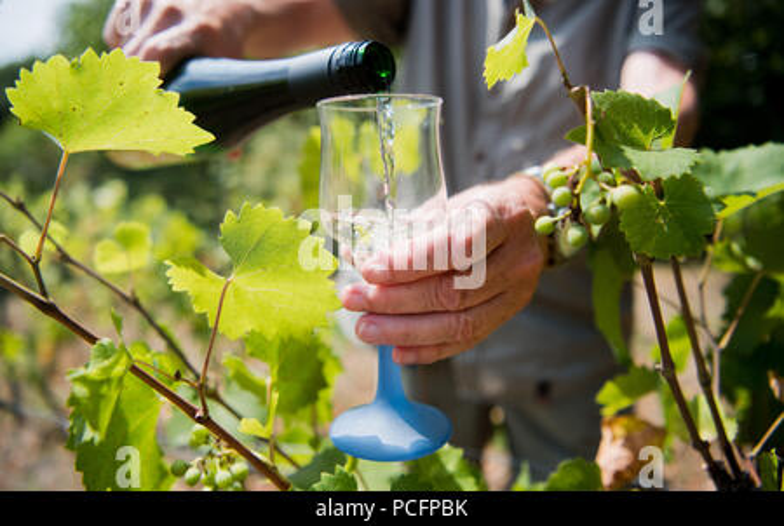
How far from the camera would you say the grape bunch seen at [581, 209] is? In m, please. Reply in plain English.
Judging by eye, the grape bunch seen at [581, 209] is 0.36 metres from the camera.
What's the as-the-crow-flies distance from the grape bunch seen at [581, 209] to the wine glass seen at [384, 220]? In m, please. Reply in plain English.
distance from the grape bunch seen at [581, 209] to the wine glass seen at [384, 220] is roughly 0.14 metres
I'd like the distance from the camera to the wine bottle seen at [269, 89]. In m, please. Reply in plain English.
The distance between the lens and the wine bottle seen at [269, 89] is 0.52 metres.
